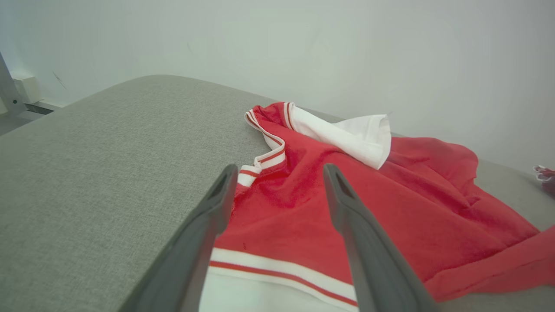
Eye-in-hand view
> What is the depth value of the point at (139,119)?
Close to 0.273 meters.
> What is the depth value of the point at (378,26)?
Close to 0.488 meters.
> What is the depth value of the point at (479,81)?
Close to 0.522 meters.
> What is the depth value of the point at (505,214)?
Close to 0.217 meters.
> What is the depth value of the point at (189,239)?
Close to 0.068 meters.
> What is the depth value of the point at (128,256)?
Close to 0.150 meters.
